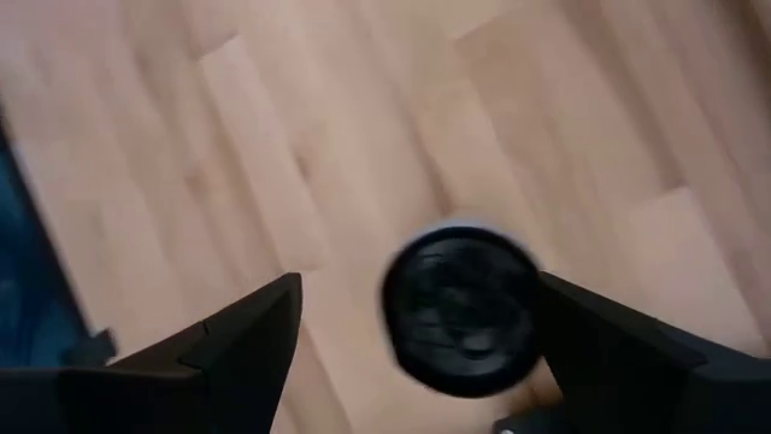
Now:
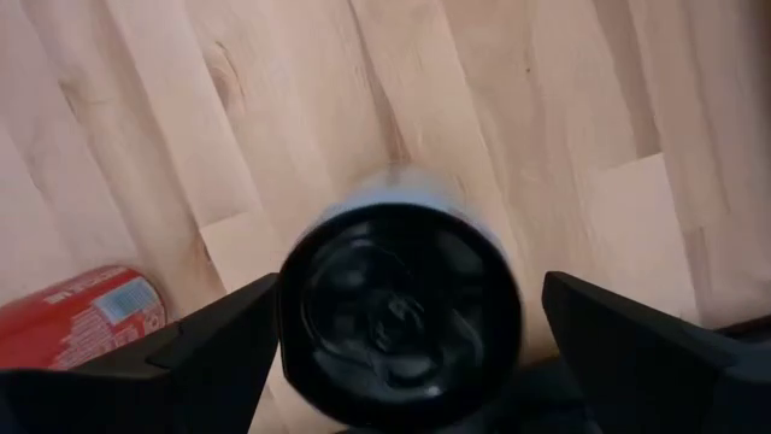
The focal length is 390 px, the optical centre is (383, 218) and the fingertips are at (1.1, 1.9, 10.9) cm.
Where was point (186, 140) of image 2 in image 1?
[276, 209]
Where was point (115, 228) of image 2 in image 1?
[222, 286]
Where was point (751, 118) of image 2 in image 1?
out of view
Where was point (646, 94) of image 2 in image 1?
[662, 138]
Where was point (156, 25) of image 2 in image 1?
[256, 128]
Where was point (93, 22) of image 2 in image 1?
[210, 132]
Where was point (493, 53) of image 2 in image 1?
[521, 119]
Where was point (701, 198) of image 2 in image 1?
[736, 224]
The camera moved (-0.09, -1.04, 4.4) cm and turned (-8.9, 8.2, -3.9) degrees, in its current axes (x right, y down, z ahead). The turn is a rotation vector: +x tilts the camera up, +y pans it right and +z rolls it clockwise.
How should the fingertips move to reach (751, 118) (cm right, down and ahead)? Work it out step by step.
In image 1: out of view, so can't triangulate
Depth ≈ 21.3 cm
Right of the camera ≈ 20.4 cm
Down from the camera ≈ -5.5 cm
Offset = (right, down, depth) - fingertips = (20.4, -5.5, 21.3) - (1.1, 1.9, 10.9) = (19.3, -7.4, 10.4) cm
Would the fingertips close on that exact spot? no
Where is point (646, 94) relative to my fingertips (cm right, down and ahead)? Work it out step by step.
In image 1: (662, 138)
Lens distortion: small
Without the rotation = (662, 138) rotated by (8.9, -8.2, 3.9) degrees = (600, 99)
Shift in x = 600 - 646 = -46 px
Pixels from centre = 600 - 383 = 217 px
Depth = (focal length × move right - pixels from centre × move ahead) / shift = (390 × (-0.09) - 217 × 4.4) / (-46) = (-35.1 - 954.8) / (-46) = -989.9 / (-46) = 21.5 cm
Right of the camera ≈ 14.7 cm
Down from the camera ≈ -6.9 cm
Offset = (right, down, depth) - fingertips = (14.7, -6.9, 21.5) - (1.1, 1.9, 10.9) = (13.6, -8.8, 10.6) cm
Would the fingertips close on that exact spot? no
